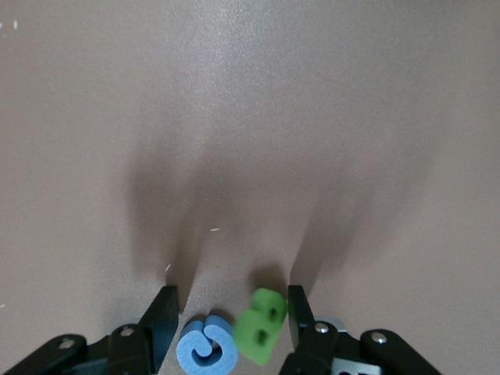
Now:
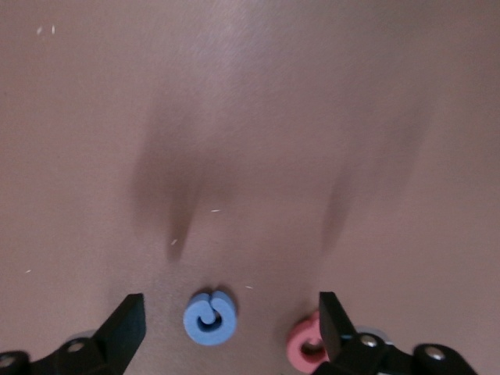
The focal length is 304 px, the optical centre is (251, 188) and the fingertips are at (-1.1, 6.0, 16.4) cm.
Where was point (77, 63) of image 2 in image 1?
[46, 63]
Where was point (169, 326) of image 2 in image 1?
[168, 364]
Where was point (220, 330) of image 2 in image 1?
[221, 361]
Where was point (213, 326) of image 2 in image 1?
[212, 358]
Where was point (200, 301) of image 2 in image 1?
[192, 332]
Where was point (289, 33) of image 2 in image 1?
[295, 16]
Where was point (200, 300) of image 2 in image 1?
[192, 330]
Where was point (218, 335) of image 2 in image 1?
[220, 367]
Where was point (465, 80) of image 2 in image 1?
out of view
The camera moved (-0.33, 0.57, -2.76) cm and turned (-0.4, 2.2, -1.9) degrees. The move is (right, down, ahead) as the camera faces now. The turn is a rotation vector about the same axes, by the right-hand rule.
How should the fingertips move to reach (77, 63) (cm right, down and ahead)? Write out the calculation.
Match in image 1: (46, 63)
Lens distortion: small
With the camera's turn undone = (46, 63) rotated by (0.4, -2.2, 1.9) degrees = (32, 50)
Disparity in x = 32 - 77 = -45 px
Pixels from centre = 32 - 251 = -219 px
Depth = (focal length * move right - pixels from centre * move ahead) / disparity = (304 * (-0.33) - (-219) * (-2.76)) / (-45) = (-100.32 - 604.44) / (-45) = -704.76 / (-45) = 15.7 cm
Right of the camera ≈ -9.2 cm
Down from the camera ≈ -6.5 cm
Offset = (right, down, depth) - fingertips = (-9.2, -6.5, 15.7) - (-1.1, 6.0, 16.4) = (-8.1, -12.5, -0.7) cm
Between the fingers? no
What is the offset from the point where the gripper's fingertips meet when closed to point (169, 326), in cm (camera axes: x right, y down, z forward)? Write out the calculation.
Match in image 1: (168, 364)
Lens distortion: small
With the camera's turn undone = (168, 364) rotated by (0.4, -2.2, 1.9) degrees = (150, 360)
Disparity in y = 360 - 326 = 34 px
Pixels from centre = 360 - 188 = 172 px
Depth = (focal length * move down - pixels from centre * move ahead) / disparity = (304 * 0.57 - 172 * (-2.76)) / 34 = (173.28 - (-474.72)) / 34 = 648 / 34 = 19.1 cm
Right of the camera = (x - centre x) * depth / focal length = (169 - 251) * 19.1 / 304 = -5.2 cm
Down from the camera = (y - centre y) * depth / focal length = (326 - 188) * 19.1 / 304 = 8.7 cm
Offset = (right, down, depth) - fingertips = (-5.2, 8.7, 19.1) - (-1.1, 6.0, 16.4) = (-4.1, 2.7, 2.7) cm
Between the fingers? no
